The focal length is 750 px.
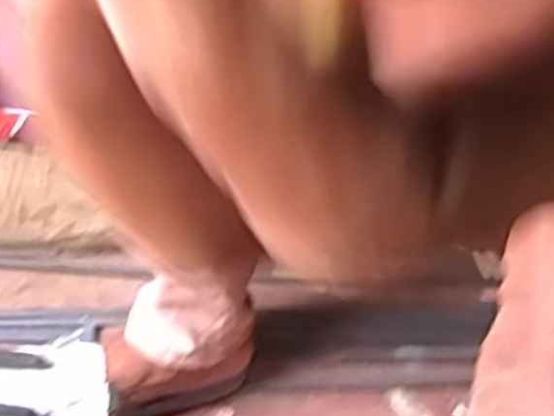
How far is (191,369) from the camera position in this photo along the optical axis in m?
0.671

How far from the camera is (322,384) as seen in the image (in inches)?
29.66

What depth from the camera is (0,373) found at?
47.2 centimetres

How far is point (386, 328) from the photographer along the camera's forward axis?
0.853 meters

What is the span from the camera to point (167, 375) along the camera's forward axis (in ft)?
2.147

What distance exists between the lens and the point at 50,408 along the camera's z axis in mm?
470

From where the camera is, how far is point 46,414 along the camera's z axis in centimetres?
46.4

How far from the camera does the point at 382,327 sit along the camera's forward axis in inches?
33.73

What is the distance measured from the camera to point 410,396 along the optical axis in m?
0.761
